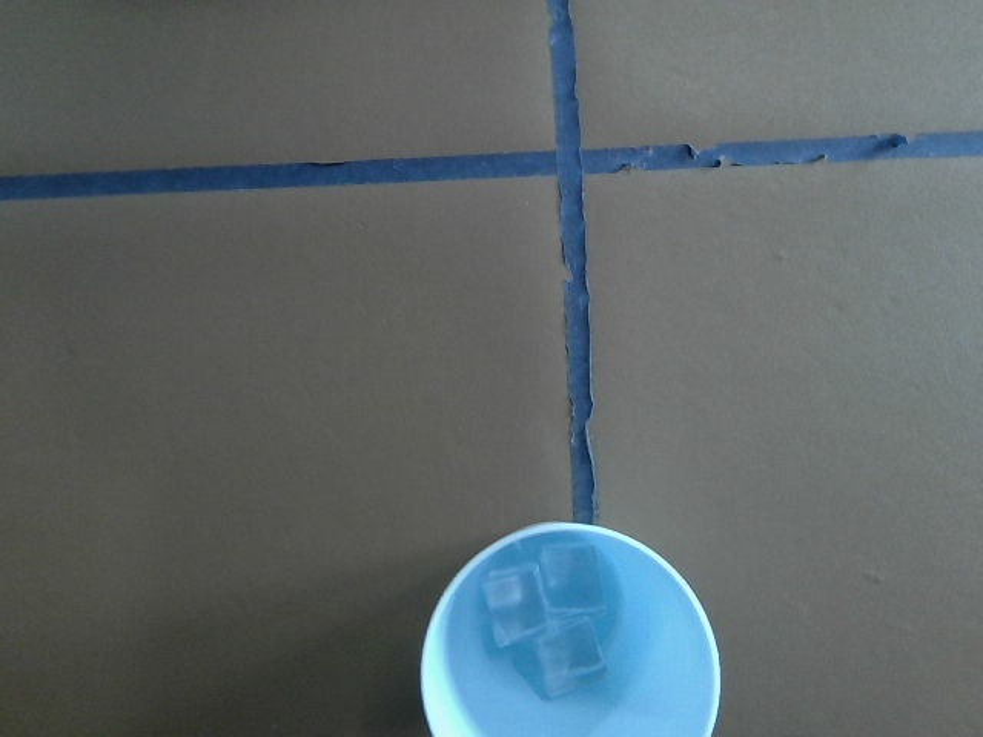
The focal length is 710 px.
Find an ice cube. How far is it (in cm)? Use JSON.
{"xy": [513, 590], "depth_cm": 26.1}
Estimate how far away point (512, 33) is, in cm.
28.5
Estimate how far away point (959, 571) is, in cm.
26.4
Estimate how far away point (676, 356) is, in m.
0.273
